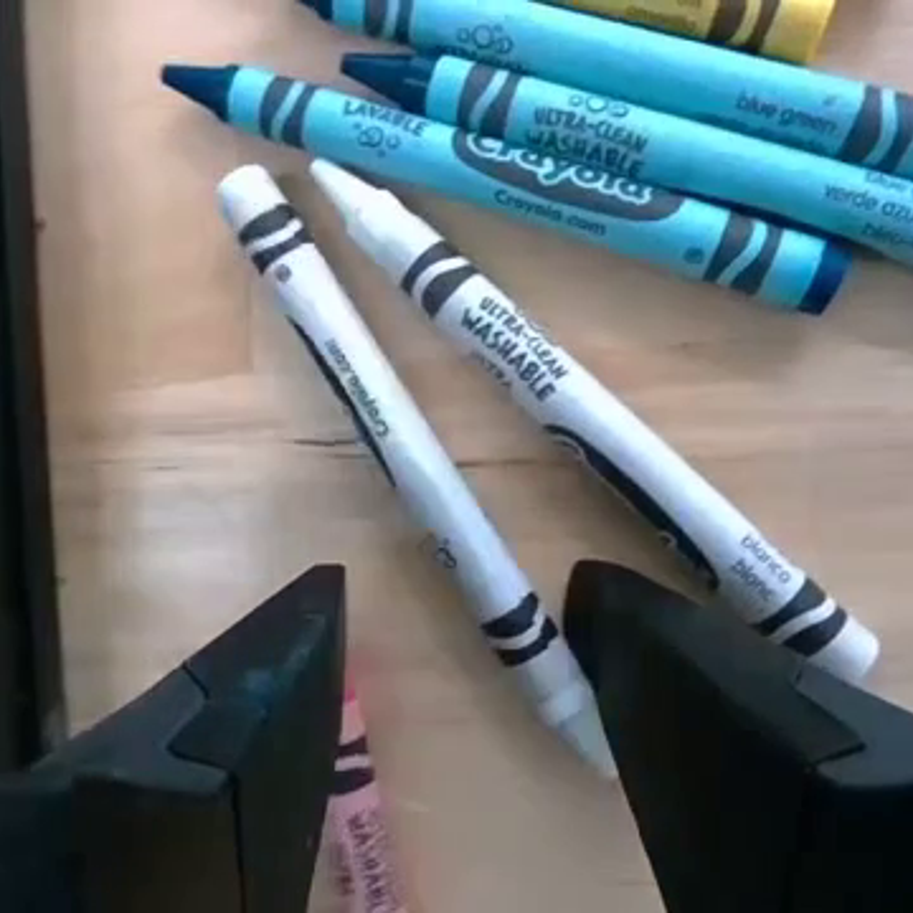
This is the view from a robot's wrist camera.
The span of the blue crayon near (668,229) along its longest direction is 8.9 centimeters.
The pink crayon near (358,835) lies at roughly 11.5 centimeters from the camera.
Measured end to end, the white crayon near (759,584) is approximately 9.3 centimeters.
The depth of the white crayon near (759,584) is 9.9 centimeters.
